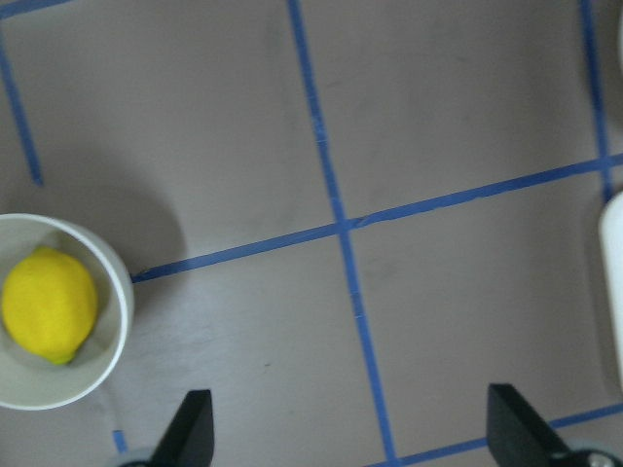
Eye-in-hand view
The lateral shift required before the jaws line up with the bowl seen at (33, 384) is 24.0 cm to the left.
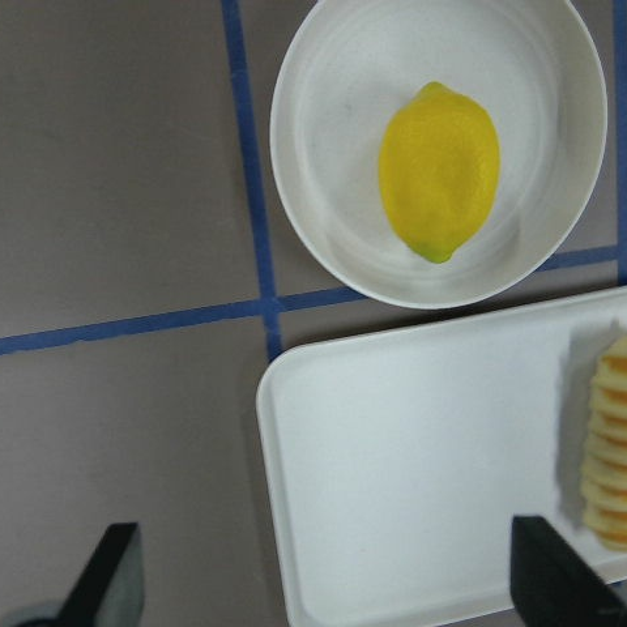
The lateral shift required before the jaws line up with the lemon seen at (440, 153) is 7.0 cm to the right.
